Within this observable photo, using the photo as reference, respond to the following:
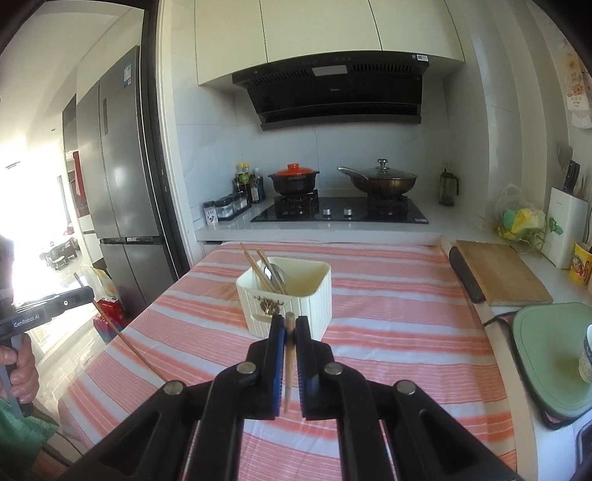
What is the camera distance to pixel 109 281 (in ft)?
4.899

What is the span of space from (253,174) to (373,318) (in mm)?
1133

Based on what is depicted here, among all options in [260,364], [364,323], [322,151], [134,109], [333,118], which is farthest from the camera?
[322,151]

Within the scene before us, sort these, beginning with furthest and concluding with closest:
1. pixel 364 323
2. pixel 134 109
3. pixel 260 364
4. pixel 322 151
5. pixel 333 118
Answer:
pixel 322 151, pixel 333 118, pixel 134 109, pixel 364 323, pixel 260 364

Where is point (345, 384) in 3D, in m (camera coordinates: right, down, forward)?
(0.017, 0.048, 0.066)

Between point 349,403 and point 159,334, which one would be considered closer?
point 349,403

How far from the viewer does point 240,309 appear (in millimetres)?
544

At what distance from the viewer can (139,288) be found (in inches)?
50.50

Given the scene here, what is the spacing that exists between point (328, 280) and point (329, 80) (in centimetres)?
101.2

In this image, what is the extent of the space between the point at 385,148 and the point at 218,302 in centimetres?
115.7

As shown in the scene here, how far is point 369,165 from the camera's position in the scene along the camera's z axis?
1255mm

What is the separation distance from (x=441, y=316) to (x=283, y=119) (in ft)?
3.947

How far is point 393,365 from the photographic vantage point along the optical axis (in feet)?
1.140

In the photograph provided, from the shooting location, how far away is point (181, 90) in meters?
0.828

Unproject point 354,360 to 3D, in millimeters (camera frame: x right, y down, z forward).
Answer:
(107, 214, 375)

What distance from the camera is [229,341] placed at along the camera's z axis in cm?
44.5

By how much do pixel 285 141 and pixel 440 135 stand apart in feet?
3.023

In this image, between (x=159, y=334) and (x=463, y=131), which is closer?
(x=159, y=334)

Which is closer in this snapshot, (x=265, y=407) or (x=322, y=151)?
(x=265, y=407)

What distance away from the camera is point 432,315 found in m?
0.443

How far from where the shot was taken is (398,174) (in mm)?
931

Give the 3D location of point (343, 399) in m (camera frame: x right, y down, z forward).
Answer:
(0.015, 0.049, 0.060)

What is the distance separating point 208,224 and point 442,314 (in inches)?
39.59
